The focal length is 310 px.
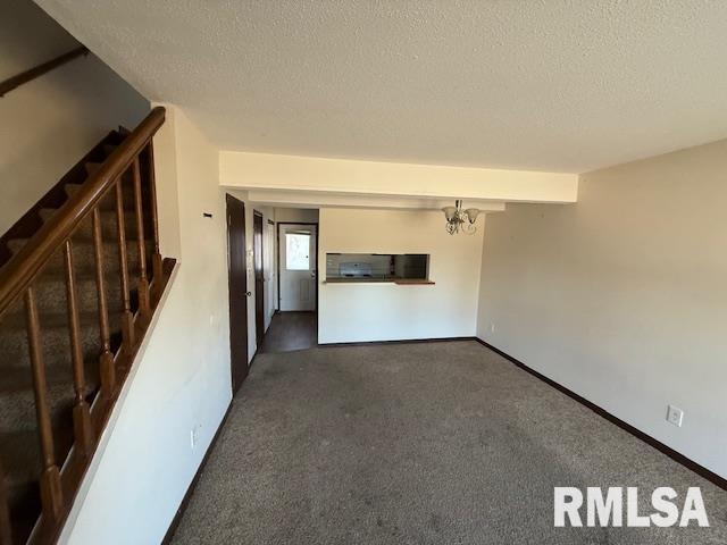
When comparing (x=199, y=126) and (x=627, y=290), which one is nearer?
(x=199, y=126)

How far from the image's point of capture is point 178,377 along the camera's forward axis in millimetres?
1694

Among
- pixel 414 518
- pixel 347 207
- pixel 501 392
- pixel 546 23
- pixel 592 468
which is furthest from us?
pixel 347 207

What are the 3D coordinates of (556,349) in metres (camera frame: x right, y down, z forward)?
(2.04, 0.81, 3.29)

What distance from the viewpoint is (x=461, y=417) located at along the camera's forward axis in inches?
107

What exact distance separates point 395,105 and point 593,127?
116cm

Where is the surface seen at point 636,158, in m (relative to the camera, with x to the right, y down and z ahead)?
(2.12, -0.88, 2.40)

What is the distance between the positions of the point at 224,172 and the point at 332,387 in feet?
7.42

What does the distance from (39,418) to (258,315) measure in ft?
11.3

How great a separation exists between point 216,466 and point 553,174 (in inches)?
145

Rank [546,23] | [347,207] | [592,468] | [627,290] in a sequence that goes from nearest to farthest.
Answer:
[546,23]
[592,468]
[627,290]
[347,207]

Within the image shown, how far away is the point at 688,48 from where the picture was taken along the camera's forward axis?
101 centimetres

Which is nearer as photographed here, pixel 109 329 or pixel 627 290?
pixel 109 329

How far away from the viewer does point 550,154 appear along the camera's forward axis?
2.31 meters

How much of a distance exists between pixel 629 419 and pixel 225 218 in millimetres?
3701

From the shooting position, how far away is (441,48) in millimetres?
1039

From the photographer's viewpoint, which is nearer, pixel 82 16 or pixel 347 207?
pixel 82 16

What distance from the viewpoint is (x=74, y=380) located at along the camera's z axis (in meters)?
1.02

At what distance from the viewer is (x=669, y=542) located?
5.32ft

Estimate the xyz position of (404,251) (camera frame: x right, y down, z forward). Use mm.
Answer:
(603, -305, 4504)

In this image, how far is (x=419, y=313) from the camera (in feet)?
15.4

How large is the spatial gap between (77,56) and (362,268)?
4159 millimetres

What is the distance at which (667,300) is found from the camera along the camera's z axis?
2273 millimetres
